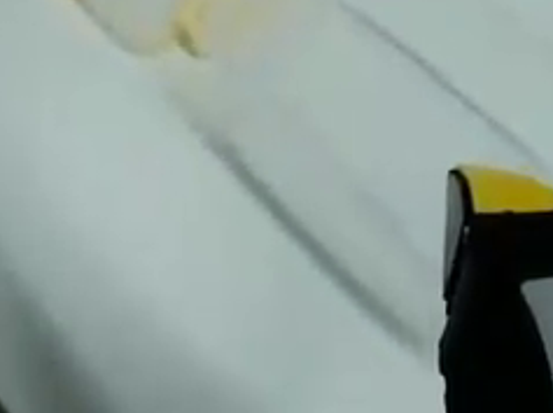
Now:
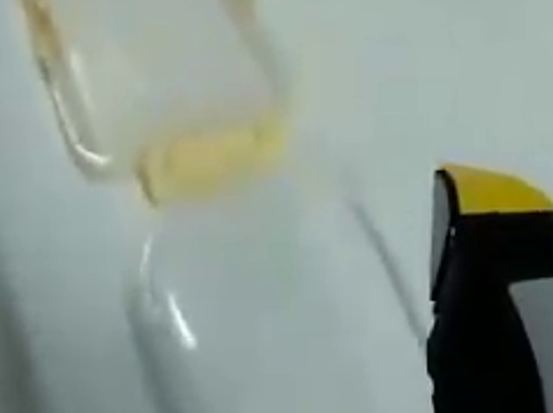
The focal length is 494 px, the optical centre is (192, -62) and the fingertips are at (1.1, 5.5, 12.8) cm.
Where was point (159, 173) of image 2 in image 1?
[198, 35]
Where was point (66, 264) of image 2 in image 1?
[143, 126]
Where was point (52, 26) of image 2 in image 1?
out of view
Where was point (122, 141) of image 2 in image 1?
[156, 23]
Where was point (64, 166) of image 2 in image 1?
[112, 53]
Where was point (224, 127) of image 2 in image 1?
out of view
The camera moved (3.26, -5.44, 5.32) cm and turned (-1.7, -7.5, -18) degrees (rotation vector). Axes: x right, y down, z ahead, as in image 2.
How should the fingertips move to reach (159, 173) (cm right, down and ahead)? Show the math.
Same point in image 1: (198, 35)
Lens distortion: too large to triangulate
Depth by eye ≈ 19.0 cm
Right of the camera ≈ -1.3 cm
Down from the camera ≈ 9.9 cm
Offset = (right, down, depth) − fingertips = (-1.3, 9.9, 19.0) − (1.1, 5.5, 12.8) = (-2.4, 4.4, 6.2) cm
Between the fingers? no
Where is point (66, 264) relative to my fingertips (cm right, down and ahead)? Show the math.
Same point in image 1: (143, 126)
Lens distortion: too large to triangulate
Depth by eye ≈ 15.5 cm
Right of the camera ≈ -4.8 cm
Down from the camera ≈ 12.5 cm
Offset = (right, down, depth) − fingertips = (-4.8, 12.5, 15.5) − (1.1, 5.5, 12.8) = (-5.9, 7.0, 2.7) cm
Between the fingers? no
